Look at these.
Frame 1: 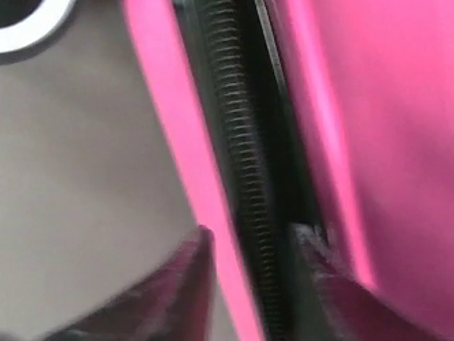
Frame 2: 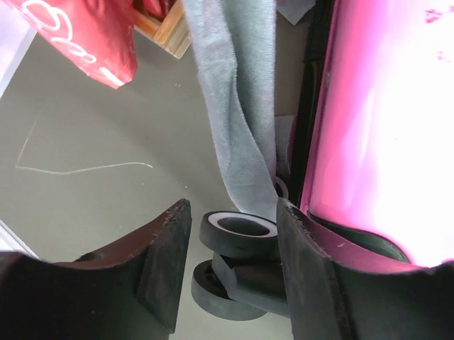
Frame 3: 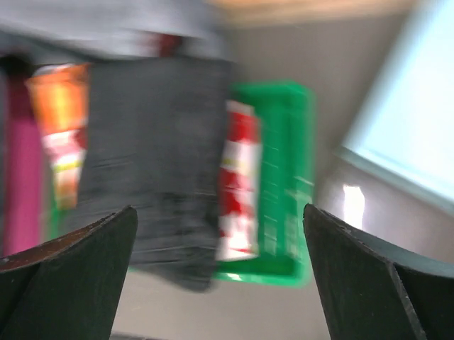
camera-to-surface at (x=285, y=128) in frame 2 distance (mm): 334
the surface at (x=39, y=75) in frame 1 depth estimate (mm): 191
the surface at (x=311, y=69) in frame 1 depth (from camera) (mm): 133
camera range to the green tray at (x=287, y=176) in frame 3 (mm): 382
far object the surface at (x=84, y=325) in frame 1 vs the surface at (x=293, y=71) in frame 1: surface at (x=293, y=71) in frame 1
